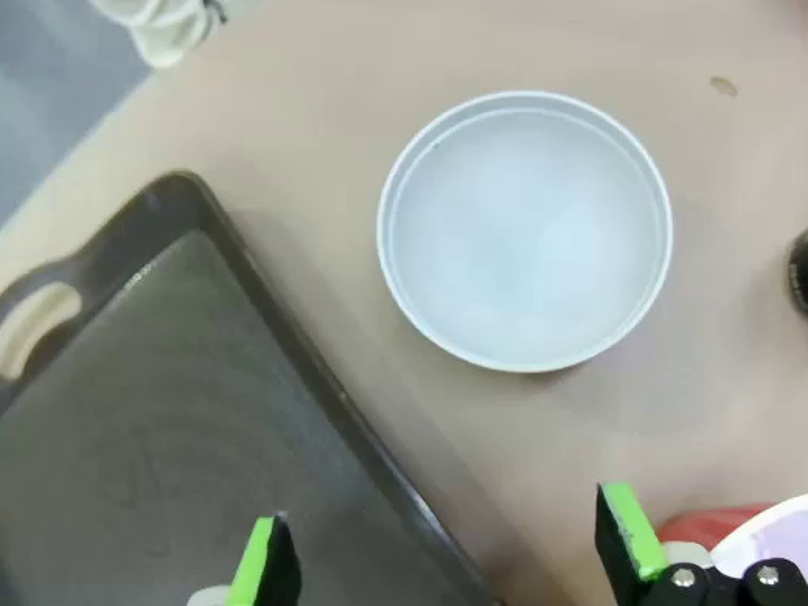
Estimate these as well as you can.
From which side should air be blown at the tray at (101,484) to move it away from the photo's middle, right or left?
Answer: right
In which direction, left or right, would the small white bowl at (527,230) travel across the frame if it were taken away from the middle?
Answer: right
